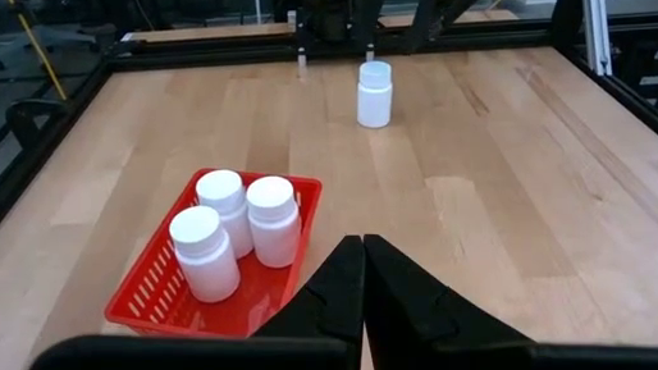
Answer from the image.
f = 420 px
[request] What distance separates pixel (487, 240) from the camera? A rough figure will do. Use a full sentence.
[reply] Pixel (487, 240) has a depth from the camera of 0.37 metres.
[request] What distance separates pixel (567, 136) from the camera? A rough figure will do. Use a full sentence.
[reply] Pixel (567, 136) has a depth from the camera of 0.49 metres.
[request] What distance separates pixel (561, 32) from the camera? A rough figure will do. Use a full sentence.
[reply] Pixel (561, 32) has a depth from the camera of 0.67 metres.
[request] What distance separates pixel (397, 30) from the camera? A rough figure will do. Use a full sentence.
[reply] Pixel (397, 30) has a depth from the camera of 0.70 metres.
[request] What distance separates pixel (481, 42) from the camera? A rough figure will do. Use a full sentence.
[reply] Pixel (481, 42) has a depth from the camera of 0.68 metres.
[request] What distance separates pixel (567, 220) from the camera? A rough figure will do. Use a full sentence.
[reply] Pixel (567, 220) has a depth from the camera of 0.39 metres.
